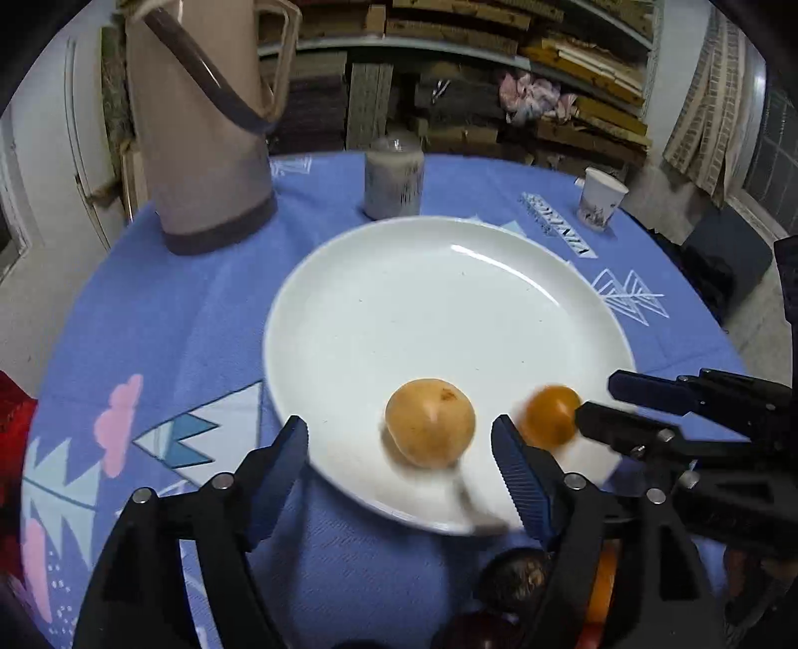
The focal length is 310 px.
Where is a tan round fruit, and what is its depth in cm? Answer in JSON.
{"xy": [430, 422], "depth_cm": 13.4}
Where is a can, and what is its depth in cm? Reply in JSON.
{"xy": [394, 175], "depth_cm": 27.8}
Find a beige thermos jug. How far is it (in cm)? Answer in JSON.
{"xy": [200, 125], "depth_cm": 18.3}
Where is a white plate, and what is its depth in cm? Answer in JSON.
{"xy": [449, 310], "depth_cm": 23.7}
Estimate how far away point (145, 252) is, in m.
0.278
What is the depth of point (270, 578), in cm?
11.4
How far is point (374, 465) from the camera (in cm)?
14.9
